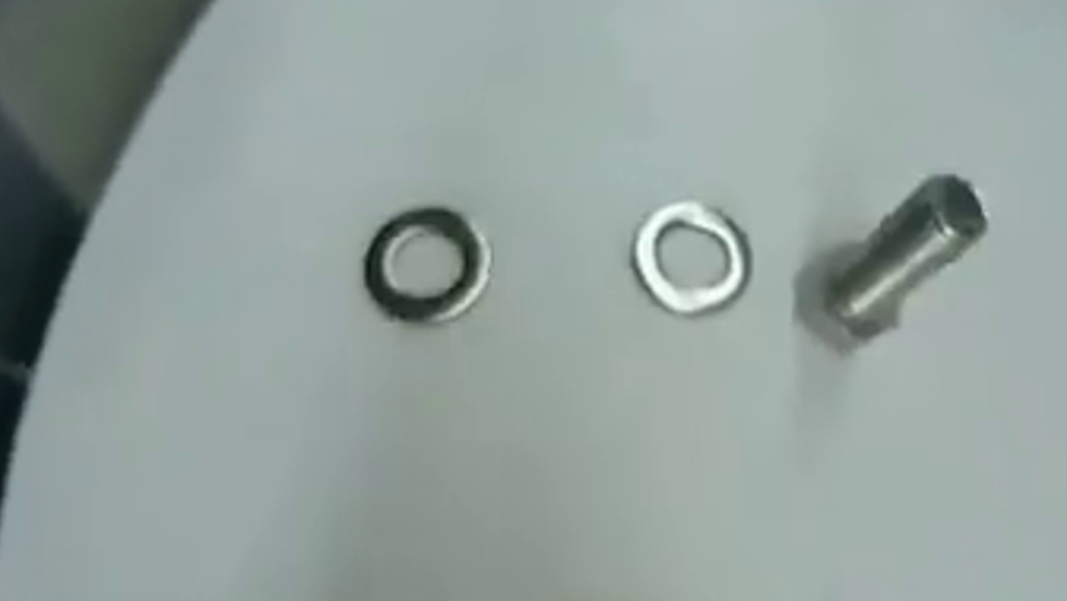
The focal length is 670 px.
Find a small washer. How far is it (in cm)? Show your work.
Pixel: (688, 213)
Edges: (634, 259), (748, 259)
Size in pixels = 748 − 634 = 114 px
Actual size ≈ 3.4 cm
Distance from the camera = focal length × actual size / size in pixels = 670 × 3.4 / 114 = 20.0 cm
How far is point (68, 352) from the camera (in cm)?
17.4
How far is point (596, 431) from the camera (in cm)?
17.8
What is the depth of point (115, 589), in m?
0.155
